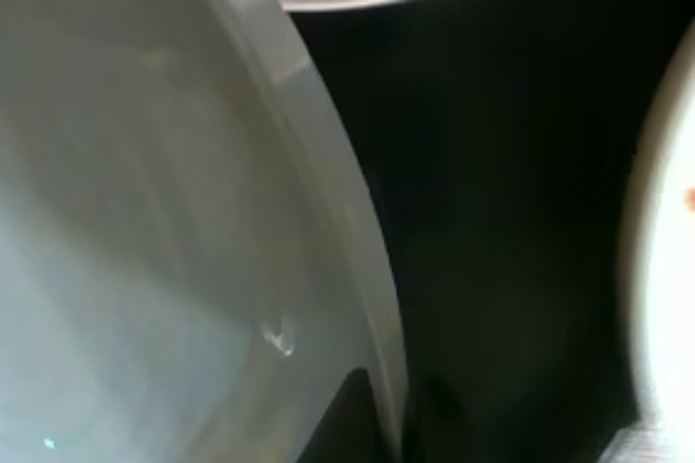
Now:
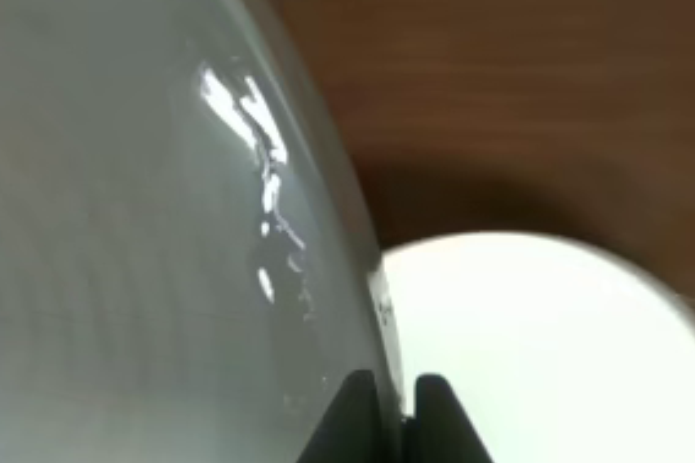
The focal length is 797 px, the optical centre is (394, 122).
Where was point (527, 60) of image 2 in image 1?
out of view
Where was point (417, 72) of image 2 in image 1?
out of view
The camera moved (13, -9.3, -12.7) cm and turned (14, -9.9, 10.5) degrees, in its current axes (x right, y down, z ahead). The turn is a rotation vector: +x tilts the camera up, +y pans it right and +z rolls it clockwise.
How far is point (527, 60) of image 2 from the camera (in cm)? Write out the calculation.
In image 1: out of view, so can't triangulate
Depth ≈ 31.0 cm
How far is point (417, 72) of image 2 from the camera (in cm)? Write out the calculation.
In image 1: out of view, so can't triangulate
Depth ≈ 31.3 cm
